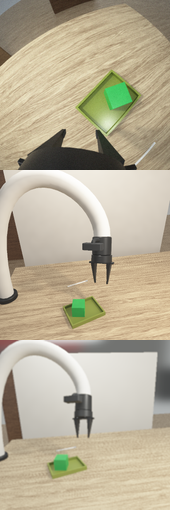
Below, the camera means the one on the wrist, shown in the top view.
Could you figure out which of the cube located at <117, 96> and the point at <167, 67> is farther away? the point at <167, 67>
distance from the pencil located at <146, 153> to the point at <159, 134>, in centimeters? roughly 6.5 cm
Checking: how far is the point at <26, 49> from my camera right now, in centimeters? roughly 34.0 cm
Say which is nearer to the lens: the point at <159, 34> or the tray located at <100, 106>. the tray located at <100, 106>
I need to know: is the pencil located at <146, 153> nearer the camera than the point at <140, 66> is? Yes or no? yes
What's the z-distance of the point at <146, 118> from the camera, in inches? roughly 8.9 in
